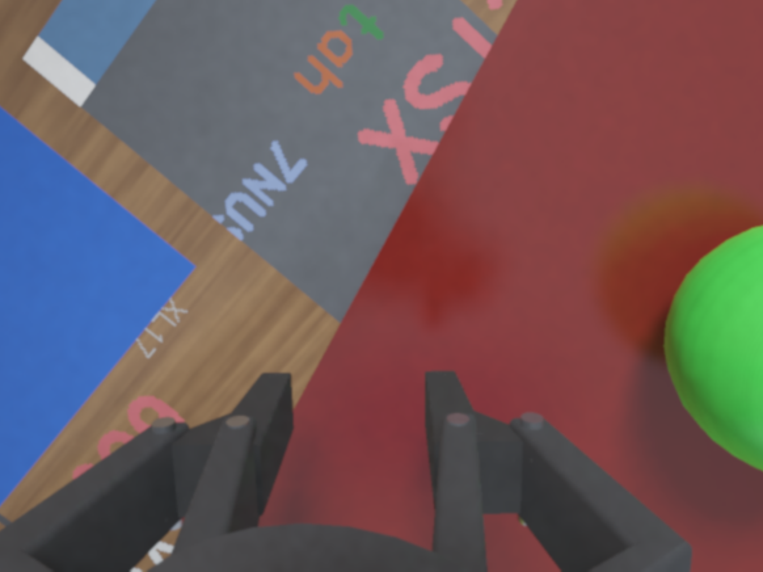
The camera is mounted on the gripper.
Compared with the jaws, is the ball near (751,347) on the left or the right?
Right
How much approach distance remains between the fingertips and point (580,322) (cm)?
Approximately 3.6 centimeters
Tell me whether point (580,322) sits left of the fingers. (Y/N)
N
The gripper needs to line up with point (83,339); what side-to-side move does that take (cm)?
9.5 centimeters to the left
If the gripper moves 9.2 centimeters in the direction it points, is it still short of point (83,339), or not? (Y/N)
N
